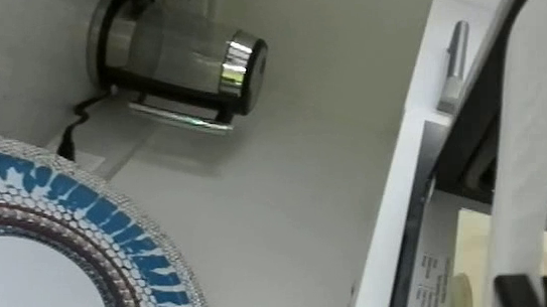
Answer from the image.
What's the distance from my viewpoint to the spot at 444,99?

around 26.0 in

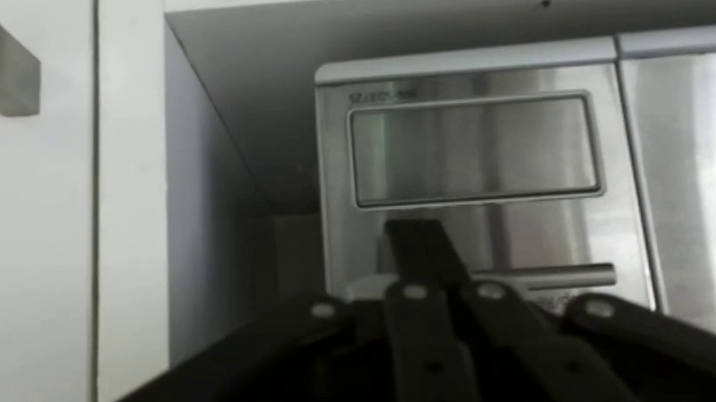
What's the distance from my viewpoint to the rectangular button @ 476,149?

around 7.5 in

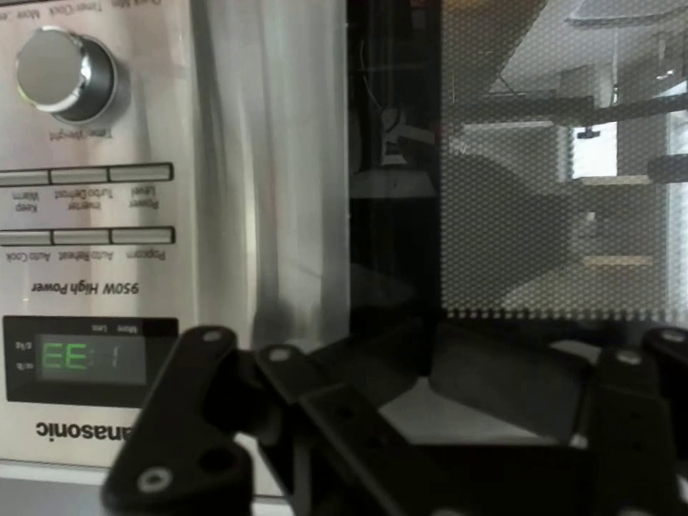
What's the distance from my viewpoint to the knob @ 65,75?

around 6.2 in

